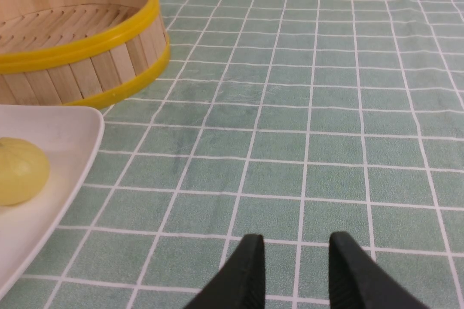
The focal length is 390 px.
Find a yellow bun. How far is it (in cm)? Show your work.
Position in the image: (18, 171)
Edges: (23, 139), (23, 202)
Size in pixels = 202 - 139 = 63 px
Physical size: about 4.6 cm
Depth = focal length * physical size / size in pixels = 390 * 4.6 / 63 = 28.5 cm
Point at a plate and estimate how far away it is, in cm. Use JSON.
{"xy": [82, 141], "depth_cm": 32.4}
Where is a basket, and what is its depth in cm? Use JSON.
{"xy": [82, 64], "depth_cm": 34.9}
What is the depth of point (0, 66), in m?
0.327
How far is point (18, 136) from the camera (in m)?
0.337
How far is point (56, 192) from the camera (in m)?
0.289
